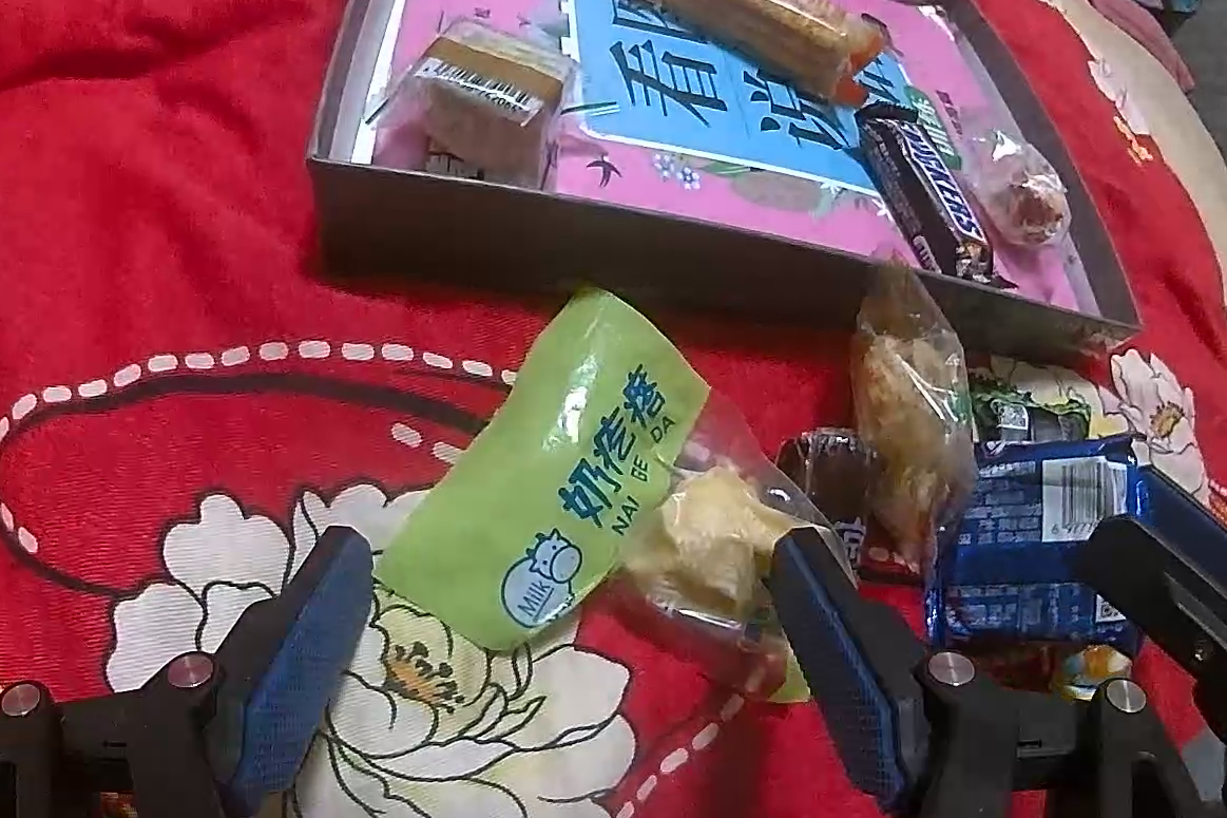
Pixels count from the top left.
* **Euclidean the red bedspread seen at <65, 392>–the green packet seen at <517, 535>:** 96 mm.
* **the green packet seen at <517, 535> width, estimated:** 34 mm.
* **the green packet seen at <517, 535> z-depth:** 117 mm.
